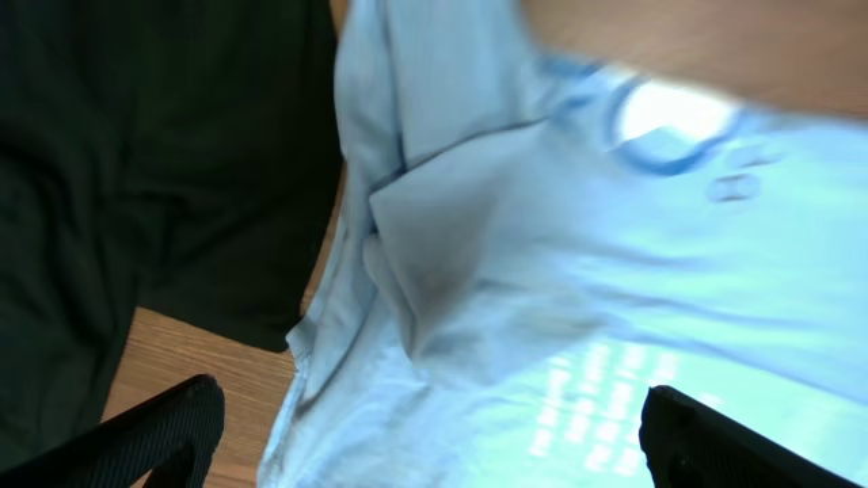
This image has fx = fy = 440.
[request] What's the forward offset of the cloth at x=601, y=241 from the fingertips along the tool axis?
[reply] 0.158 m
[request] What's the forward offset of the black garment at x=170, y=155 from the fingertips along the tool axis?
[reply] 0.178 m
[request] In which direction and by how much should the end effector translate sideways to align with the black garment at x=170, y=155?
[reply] left 0.153 m
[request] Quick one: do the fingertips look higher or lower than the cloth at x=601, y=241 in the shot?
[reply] lower
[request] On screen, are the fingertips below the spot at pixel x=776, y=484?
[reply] no
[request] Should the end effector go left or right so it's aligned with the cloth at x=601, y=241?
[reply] right
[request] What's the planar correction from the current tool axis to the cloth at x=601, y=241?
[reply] right 0.096 m, down 0.037 m
